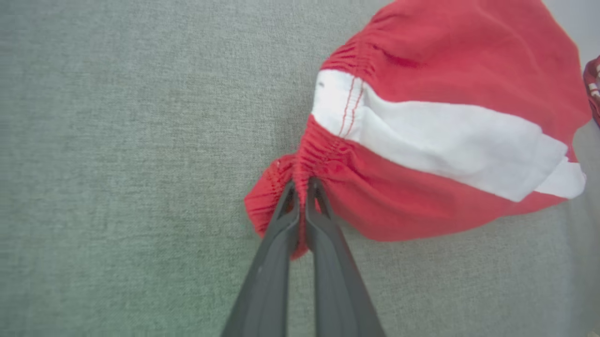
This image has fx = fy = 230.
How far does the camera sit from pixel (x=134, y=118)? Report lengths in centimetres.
11.6
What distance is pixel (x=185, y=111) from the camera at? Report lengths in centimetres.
12.4
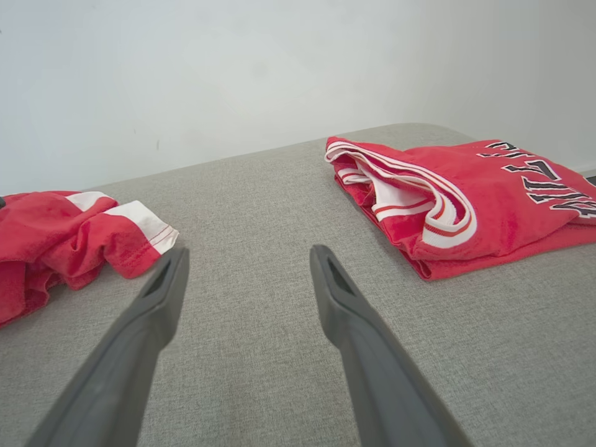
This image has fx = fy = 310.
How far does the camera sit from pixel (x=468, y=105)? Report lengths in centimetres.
68.2
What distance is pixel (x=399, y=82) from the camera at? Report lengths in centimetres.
63.2
